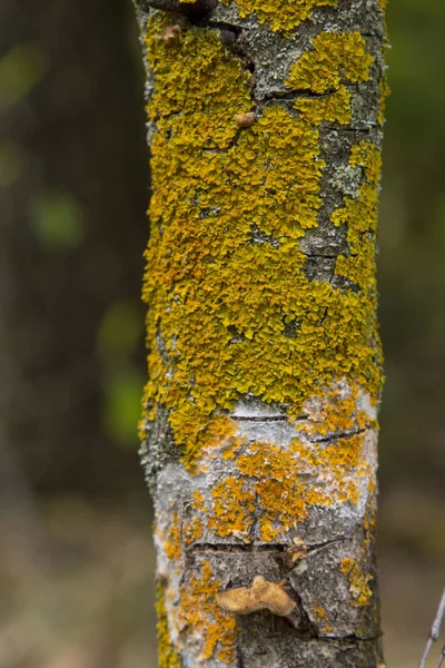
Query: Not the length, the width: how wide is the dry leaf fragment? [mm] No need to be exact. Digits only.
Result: 14
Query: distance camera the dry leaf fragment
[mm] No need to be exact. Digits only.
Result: 434
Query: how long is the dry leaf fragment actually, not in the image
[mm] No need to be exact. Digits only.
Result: 30
